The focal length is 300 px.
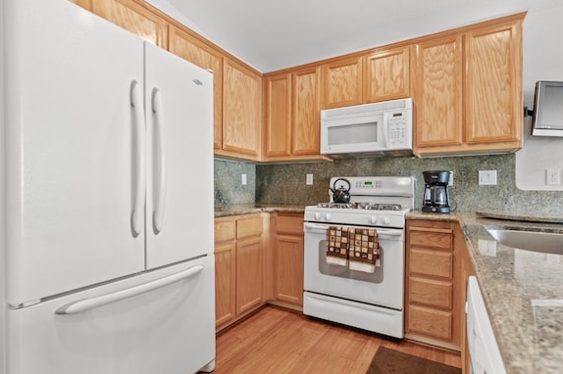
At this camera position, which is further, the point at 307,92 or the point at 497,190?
the point at 307,92

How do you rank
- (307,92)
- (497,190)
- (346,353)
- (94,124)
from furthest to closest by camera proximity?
(307,92) → (497,190) → (346,353) → (94,124)

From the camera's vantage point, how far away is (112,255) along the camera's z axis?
121 centimetres

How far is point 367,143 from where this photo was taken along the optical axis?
245 centimetres

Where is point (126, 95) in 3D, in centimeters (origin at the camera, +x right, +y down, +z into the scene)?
(-66, -39, 128)

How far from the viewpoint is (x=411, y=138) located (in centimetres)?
230

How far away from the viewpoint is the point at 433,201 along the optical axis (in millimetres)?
2271

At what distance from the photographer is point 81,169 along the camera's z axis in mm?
1127

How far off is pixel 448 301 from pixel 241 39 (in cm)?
254

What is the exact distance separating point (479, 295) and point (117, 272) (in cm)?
126

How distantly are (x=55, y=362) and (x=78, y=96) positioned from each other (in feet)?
3.18

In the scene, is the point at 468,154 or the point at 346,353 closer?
the point at 346,353

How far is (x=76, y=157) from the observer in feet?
3.65

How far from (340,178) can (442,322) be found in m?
1.37

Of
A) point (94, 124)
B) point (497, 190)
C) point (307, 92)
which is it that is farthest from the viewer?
point (307, 92)

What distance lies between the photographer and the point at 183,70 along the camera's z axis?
5.11 ft

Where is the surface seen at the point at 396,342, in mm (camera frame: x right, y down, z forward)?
(825, 1112, 2097)

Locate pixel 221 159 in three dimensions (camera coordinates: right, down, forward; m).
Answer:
(-0.59, -0.27, 2.92)

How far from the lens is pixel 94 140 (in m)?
1.17

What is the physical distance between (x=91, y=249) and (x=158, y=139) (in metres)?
0.54

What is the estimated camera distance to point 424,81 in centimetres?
235

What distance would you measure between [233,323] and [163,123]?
1.69 metres

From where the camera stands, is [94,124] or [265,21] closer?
[94,124]
